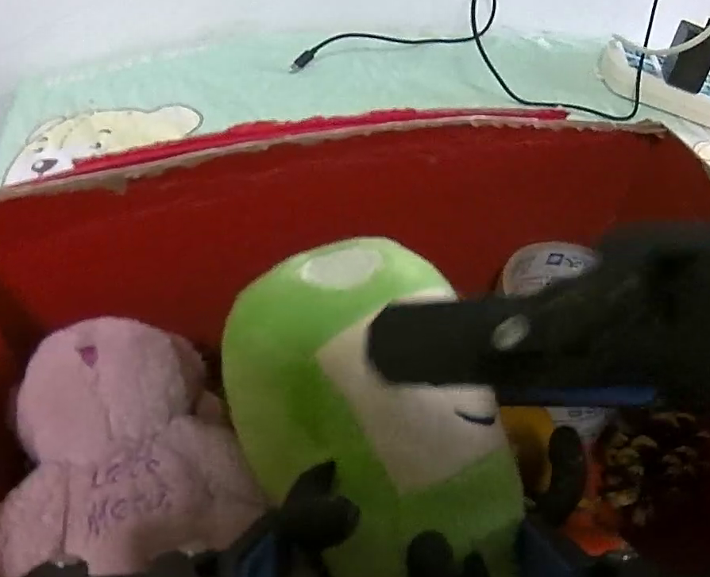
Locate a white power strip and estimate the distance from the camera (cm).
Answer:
[672, 85], 50.9 cm

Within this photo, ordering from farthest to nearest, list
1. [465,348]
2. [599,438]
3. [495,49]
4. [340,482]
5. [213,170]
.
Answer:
1. [495,49]
2. [599,438]
3. [213,170]
4. [340,482]
5. [465,348]

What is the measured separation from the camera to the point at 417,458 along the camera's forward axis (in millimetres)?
131

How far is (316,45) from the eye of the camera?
1.727 ft

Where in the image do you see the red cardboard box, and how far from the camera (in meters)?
(197,228), 0.199 meters

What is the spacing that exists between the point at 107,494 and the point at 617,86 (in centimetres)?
57.7

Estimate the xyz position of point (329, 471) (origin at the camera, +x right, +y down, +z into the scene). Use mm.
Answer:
(-6, 43, 135)

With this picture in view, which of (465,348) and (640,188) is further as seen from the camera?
(640,188)

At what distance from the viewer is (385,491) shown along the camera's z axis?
0.13 m

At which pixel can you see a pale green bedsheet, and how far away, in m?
(229, 69), 0.485 m

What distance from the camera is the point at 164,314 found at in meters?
0.22

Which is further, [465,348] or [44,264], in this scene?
[44,264]

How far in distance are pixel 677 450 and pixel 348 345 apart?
0.17m

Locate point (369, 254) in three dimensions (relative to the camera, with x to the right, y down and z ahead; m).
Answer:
(0.004, -0.009, 0.162)

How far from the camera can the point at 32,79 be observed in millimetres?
474

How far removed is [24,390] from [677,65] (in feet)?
1.92

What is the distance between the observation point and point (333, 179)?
205 millimetres

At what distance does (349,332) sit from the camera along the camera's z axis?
14.5cm

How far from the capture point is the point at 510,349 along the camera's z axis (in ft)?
0.34

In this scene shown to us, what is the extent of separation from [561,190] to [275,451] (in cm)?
17.2

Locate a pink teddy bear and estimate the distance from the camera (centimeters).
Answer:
[109,458], 15.3 centimeters

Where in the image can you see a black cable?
(410, 41)
